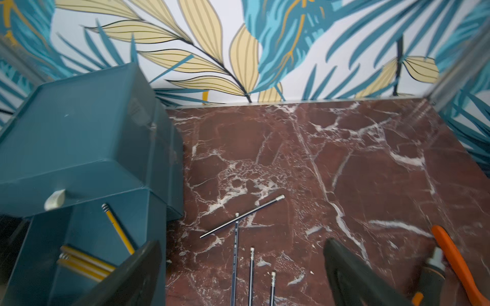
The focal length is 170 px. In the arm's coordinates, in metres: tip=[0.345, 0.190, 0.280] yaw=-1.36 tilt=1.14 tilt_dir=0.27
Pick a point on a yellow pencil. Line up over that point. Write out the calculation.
Yellow pencil: pixel (106, 208)
Going straight down, the gripper lands at: (258, 281)
Offset right in the image ≈ -0.268 m
Offset up in the image ≈ 0.094 m
Image right, in the arm's axes = (cos(yaw), sin(yaw)) = (cos(-1.36), sin(-1.36)) = (0.209, -0.978)
Image up, in the arm's axes = (-sin(yaw), cos(yaw)) = (0.978, 0.209)
Move = offset right × image right + offset up × image up = -0.268 × (0.209, -0.978) + 0.094 × (0.978, 0.209) = (0.036, 0.282) m
Goal = tip + move = (0.345, 0.190) + (0.036, 0.282) = (0.381, 0.472) m
Distance to move = √(0.036² + 0.282²) = 0.284 m
Lined up before moving (within 0.02 m)? 0.284 ≥ 0.02, so no
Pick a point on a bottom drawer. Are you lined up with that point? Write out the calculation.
Bottom drawer: pixel (43, 284)
Going straight down, the gripper lands at: (258, 281)
Offset right in the image ≈ -0.316 m
Offset up in the image ≈ -0.010 m
Image right, in the arm's axes = (cos(yaw), sin(yaw)) = (cos(-1.36), sin(-1.36)) = (0.209, -0.978)
Image up, in the arm's axes = (-sin(yaw), cos(yaw)) = (0.978, 0.209)
Move = offset right × image right + offset up × image up = -0.316 × (0.209, -0.978) + (-0.010) × (0.978, 0.209) = (-0.076, 0.307) m
Goal = tip + move = (0.345, 0.190) + (-0.076, 0.307) = (0.269, 0.497) m
Distance to move = √((-0.076)² + 0.307²) = 0.316 m
Lined up (within 0.02 m)? 0.316 ≥ 0.02, so no
